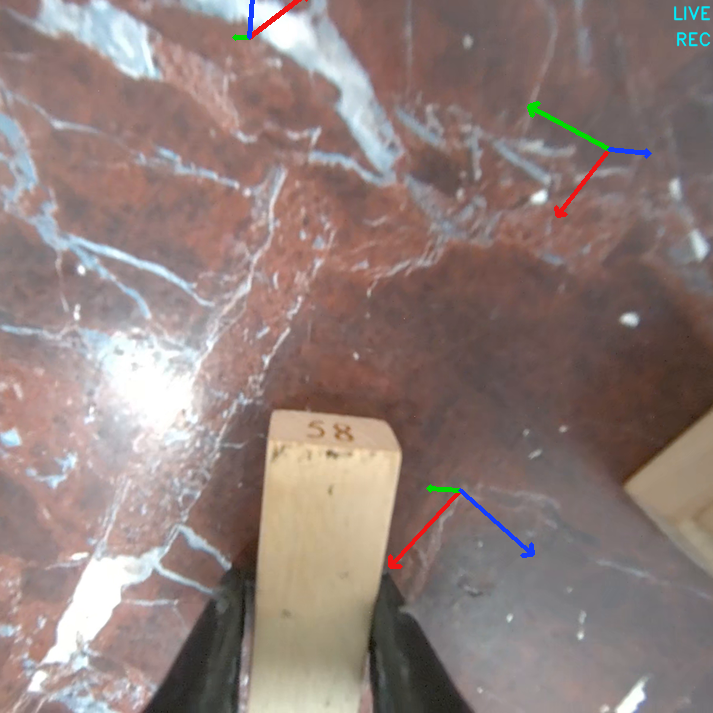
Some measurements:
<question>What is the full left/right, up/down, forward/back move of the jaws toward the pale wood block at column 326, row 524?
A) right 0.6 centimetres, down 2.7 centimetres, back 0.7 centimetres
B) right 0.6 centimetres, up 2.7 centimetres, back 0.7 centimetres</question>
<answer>B</answer>
